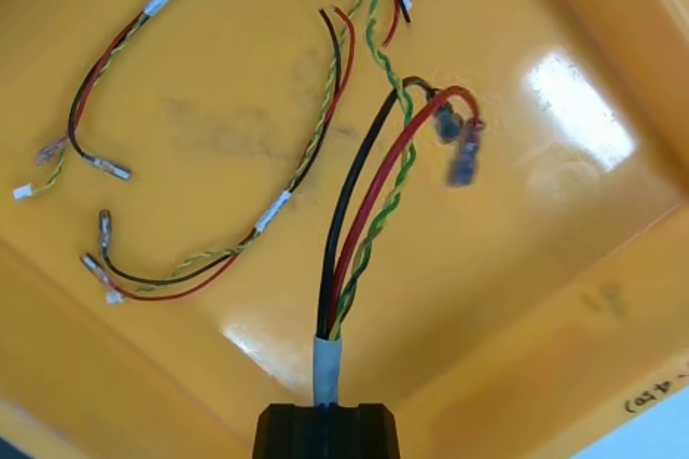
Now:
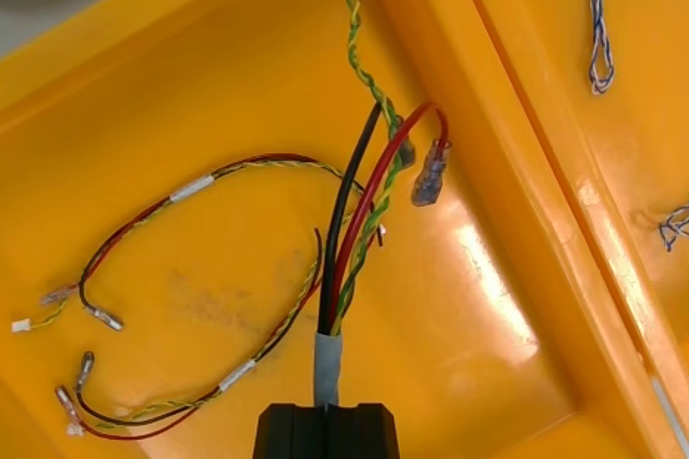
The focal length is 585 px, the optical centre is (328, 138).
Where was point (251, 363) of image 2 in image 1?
[286, 195]
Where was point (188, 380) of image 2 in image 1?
[219, 225]
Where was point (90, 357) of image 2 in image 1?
[106, 216]
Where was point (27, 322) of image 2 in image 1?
[29, 187]
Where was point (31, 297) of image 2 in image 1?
[25, 158]
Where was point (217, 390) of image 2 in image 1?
[254, 232]
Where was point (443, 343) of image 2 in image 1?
[510, 137]
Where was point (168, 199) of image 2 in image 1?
[143, 14]
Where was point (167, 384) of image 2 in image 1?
[198, 233]
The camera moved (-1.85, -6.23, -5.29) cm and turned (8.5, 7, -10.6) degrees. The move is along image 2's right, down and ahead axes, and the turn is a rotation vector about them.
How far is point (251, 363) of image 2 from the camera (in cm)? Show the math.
Match in image 1: (286, 195)
Lens distortion: small
Without the rotation = (286, 195) rotated by (-8.5, -7, 10.6) degrees = (193, 270)
Disparity in y = 270 - 363 = -93 px
Pixels from centre = 270 - 138 = 132 px
Depth = (focal length * move down - pixels from centre * move ahead) / disparity = (585 * (-6.23) - 132 * (-5.29)) / (-93) = (-3644.55 - (-698.28)) / (-93) = -2946.27 / (-93) = 31.7 cm
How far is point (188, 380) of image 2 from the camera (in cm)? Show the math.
Match in image 1: (219, 225)
Lens distortion: small
Without the rotation = (219, 225) rotated by (-8.5, -7, 10.6) degrees = (115, 290)
Disparity in y = 290 - 380 = -90 px
Pixels from centre = 290 - 138 = 152 px
Depth = (focal length * move down - pixels from centre * move ahead) / disparity = (585 * (-6.23) - 152 * (-5.29)) / (-90) = (-3644.55 - (-804.08)) / (-90) = -2840.47 / (-90) = 31.6 cm
